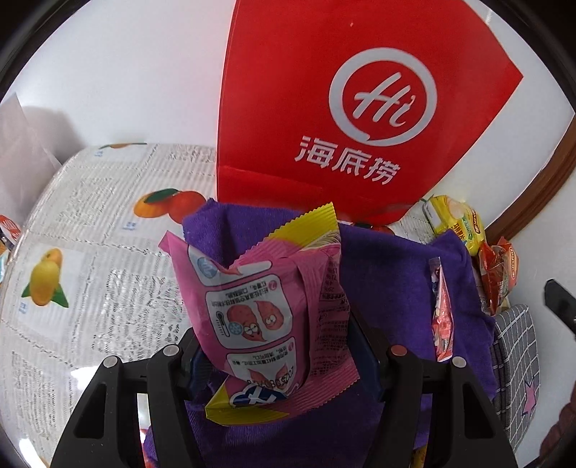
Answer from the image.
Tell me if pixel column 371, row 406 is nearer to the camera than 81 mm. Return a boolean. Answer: False
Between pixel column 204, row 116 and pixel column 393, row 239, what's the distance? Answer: Approximately 276 mm.
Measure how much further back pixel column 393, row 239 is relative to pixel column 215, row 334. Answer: Approximately 144 mm.
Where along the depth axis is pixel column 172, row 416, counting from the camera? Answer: Approximately 42 mm.
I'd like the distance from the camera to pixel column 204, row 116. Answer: Approximately 237 mm.
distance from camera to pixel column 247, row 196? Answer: Approximately 216 mm.
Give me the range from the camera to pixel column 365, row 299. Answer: Approximately 201 mm.
